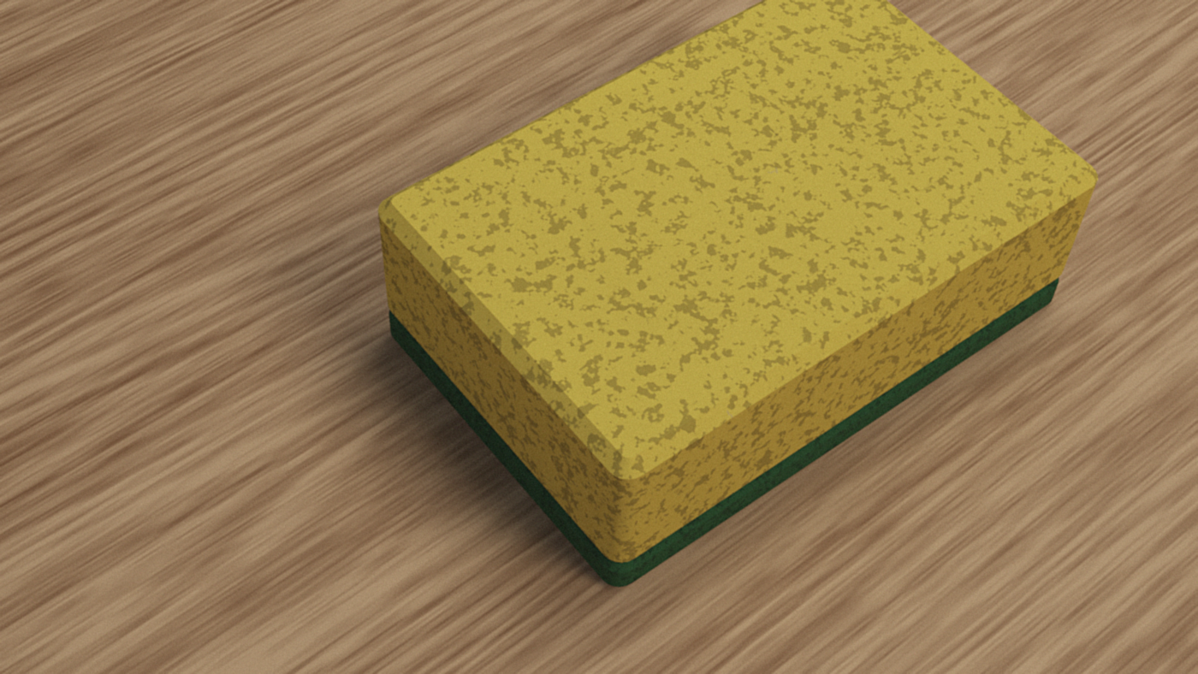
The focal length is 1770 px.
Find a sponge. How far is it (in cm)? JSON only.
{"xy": [726, 265], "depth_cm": 24.7}
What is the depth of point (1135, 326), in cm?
28.3
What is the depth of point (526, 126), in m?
0.263
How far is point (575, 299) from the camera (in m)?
0.243
